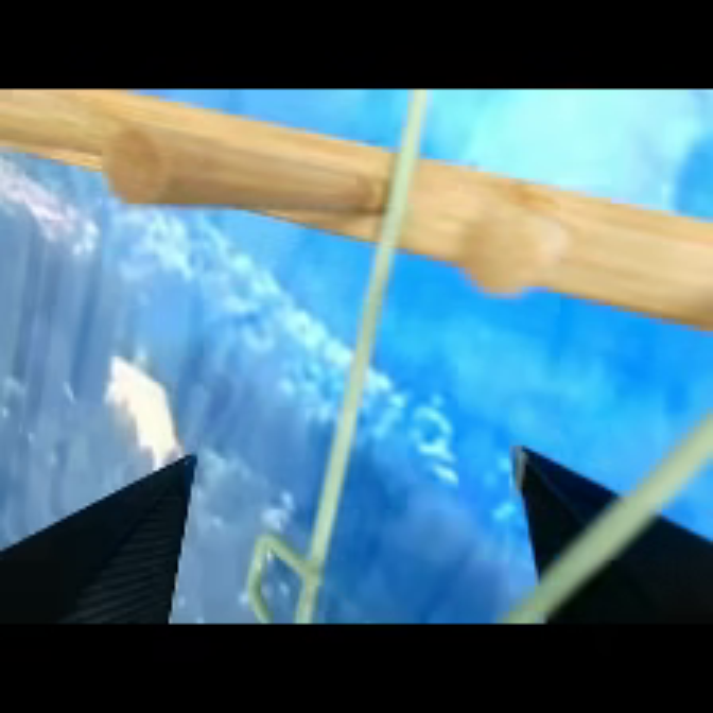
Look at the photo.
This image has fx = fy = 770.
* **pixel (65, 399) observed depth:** 20.9 cm.
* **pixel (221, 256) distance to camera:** 18.6 cm.
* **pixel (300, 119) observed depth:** 17.3 cm.
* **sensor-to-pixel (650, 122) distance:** 14.8 cm.
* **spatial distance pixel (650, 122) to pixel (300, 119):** 7.4 cm.
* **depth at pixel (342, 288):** 17.6 cm.
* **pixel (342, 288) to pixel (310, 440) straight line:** 3.8 cm.
